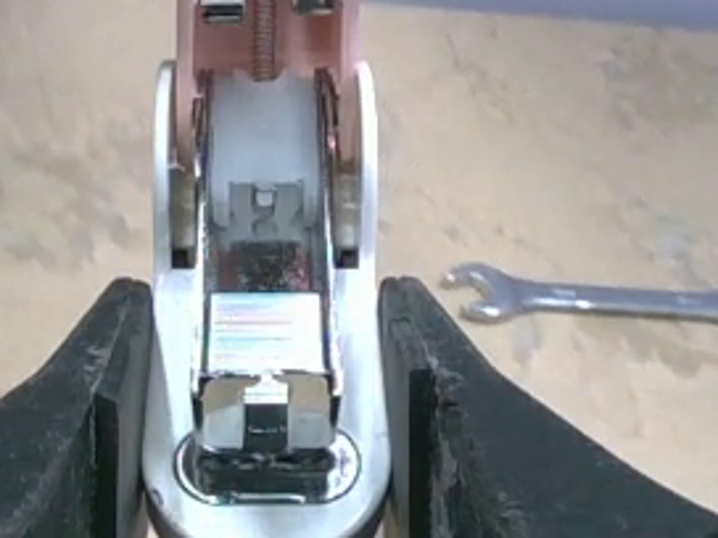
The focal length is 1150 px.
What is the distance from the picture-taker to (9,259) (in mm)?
493

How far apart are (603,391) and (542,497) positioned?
43.9cm

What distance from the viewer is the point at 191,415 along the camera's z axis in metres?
0.124

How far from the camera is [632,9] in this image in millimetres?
820

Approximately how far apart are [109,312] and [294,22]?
0.039 meters

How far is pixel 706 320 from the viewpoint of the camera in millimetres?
556

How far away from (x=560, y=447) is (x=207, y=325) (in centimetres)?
4.8

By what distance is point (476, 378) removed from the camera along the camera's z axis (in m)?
0.108

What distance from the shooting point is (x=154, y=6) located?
0.666 metres

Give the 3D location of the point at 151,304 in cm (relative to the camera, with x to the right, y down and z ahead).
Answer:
(-2.5, 0.4, 13.5)

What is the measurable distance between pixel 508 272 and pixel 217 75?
1.415 ft

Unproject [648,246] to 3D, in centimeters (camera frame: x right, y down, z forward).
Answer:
(14.4, -1.2, 59.0)

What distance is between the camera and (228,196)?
0.434ft

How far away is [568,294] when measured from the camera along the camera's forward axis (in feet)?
1.782

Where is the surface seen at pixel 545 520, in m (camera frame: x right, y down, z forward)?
(0.012, 0.016, 0.075)

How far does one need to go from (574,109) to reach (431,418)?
0.588 meters

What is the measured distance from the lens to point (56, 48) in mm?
616
